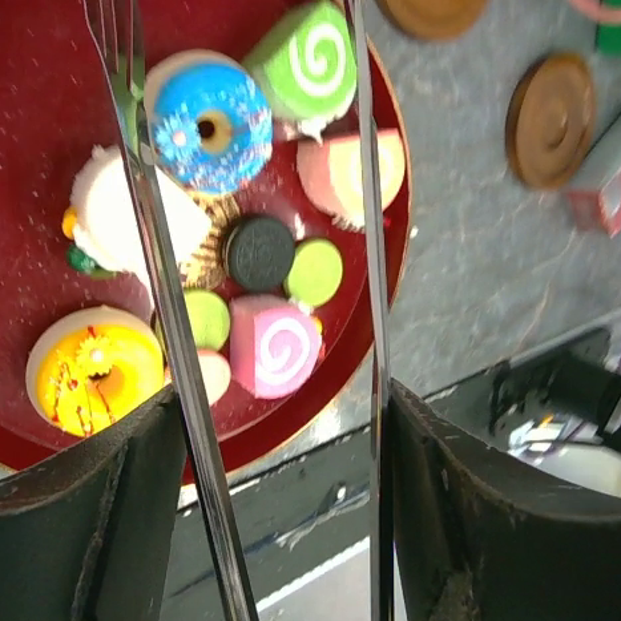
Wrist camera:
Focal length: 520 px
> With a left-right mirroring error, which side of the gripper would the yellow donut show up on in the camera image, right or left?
Right
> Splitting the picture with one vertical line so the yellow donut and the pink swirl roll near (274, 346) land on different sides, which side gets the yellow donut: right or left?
Left
